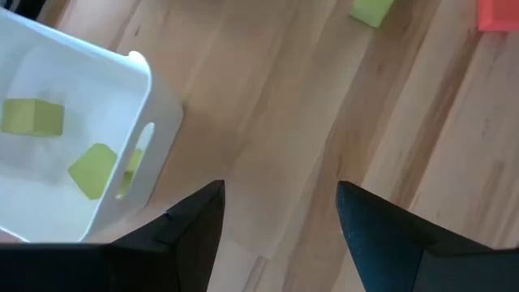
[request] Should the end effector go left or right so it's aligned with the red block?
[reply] right
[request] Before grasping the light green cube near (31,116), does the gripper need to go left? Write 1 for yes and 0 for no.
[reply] 1
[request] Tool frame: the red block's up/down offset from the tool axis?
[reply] 8.7 centimeters up
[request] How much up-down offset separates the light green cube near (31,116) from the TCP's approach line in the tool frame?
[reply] 0.5 centimeters up
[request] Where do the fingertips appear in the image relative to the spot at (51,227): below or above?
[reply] above
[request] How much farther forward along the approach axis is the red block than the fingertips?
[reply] 14.6 centimeters
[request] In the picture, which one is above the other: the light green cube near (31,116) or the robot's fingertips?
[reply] the light green cube near (31,116)
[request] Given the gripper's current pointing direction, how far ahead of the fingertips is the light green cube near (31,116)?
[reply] 12.3 centimeters
